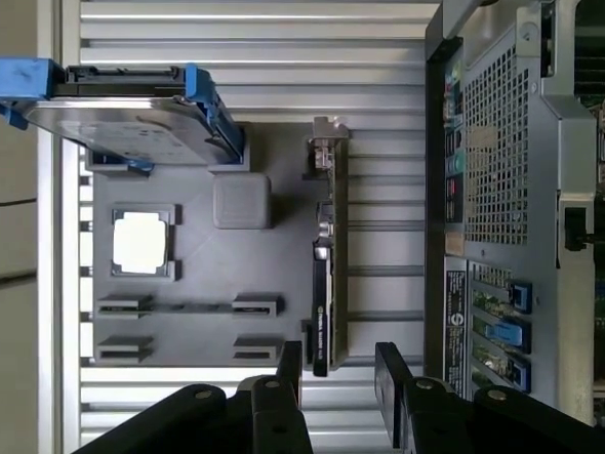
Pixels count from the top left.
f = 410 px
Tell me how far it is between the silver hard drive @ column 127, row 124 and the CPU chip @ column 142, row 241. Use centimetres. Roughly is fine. 13 cm
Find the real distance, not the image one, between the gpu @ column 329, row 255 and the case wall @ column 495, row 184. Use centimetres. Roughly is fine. 11 cm
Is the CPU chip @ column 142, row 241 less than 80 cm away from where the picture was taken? yes
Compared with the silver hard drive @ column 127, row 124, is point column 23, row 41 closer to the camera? no
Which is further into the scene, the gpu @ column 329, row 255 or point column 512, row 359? the gpu @ column 329, row 255
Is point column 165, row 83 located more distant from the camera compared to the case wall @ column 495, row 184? no
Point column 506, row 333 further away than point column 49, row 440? no
